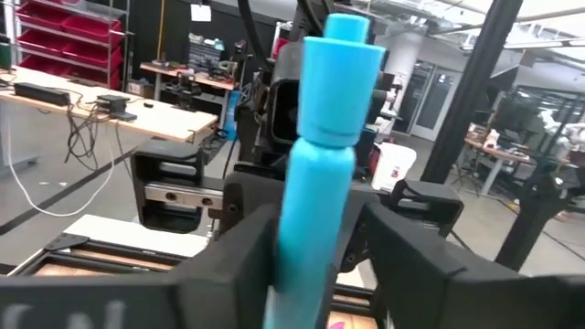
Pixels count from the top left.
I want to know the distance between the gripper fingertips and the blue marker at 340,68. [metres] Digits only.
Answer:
0.059
